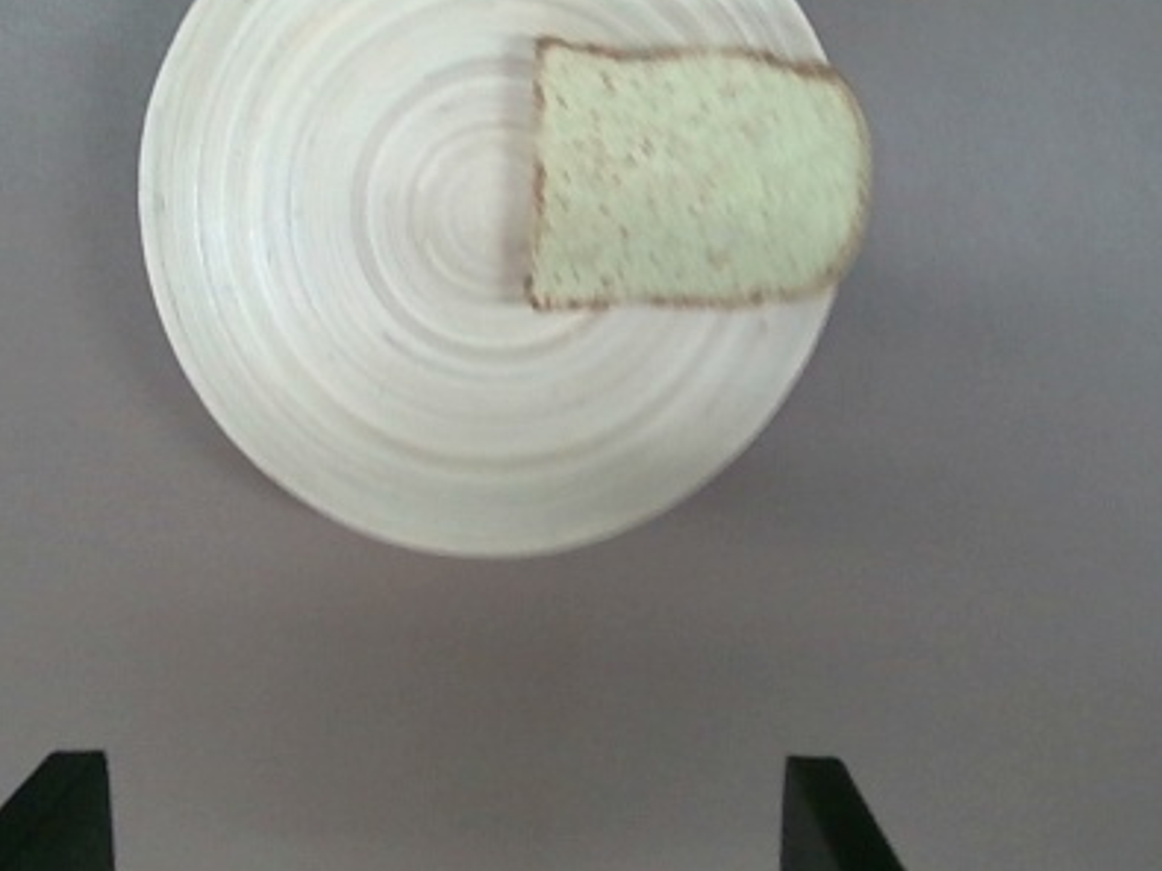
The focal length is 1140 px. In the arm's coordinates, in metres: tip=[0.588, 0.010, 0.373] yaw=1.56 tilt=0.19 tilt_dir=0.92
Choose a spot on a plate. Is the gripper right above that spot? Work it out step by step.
Plate: at (336, 189)
Spot straight below the gripper: (373, 376)
Offset right in the picture ~ -0.012 m
Offset up in the picture ~ 0.083 m
Picture right, in the arm's axes = (cos(yaw), sin(yaw)) = (cos(1.56), sin(1.56)) = (0.011, 1.000)
Picture up, in the arm's axes = (-sin(yaw), cos(yaw)) = (-1.000, 0.011)
Move = offset right * picture right + offset up * picture up = -0.012 * (0.011, 1.000) + 0.083 * (-1.000, 0.011) = (-0.083, -0.011) m
Goal = tip + move = (0.588, 0.010) + (-0.083, -0.011) = (0.505, -0.001) m
Distance to move = sqrt((-0.083)**2 + (-0.011)**2) = 0.084 m
Lined up (within 0.02 m)? 0.084 >= 0.02, so no
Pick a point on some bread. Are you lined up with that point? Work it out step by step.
Bread: at (701, 172)
Spot straight below the gripper: (373, 376)
Offset right in the picture ~ 0.142 m
Offset up in the picture ~ 0.087 m
Picture right, in the arm's axes = (cos(yaw), sin(yaw)) = (cos(1.56), sin(1.56)) = (0.011, 1.000)
Picture up, in the arm's axes = (-sin(yaw), cos(yaw)) = (-1.000, 0.011)
Move = offset right * picture right + offset up * picture up = 0.142 * (0.011, 1.000) + 0.087 * (-1.000, 0.011) = (-0.085, 0.143) m
Goal = tip + move = (0.588, 0.010) + (-0.085, 0.143) = (0.503, 0.153) m
Distance to move = sqrt((-0.085)**2 + 0.143**2) = 0.166 m
Lined up (within 0.02 m)? 0.166 >= 0.02, so no
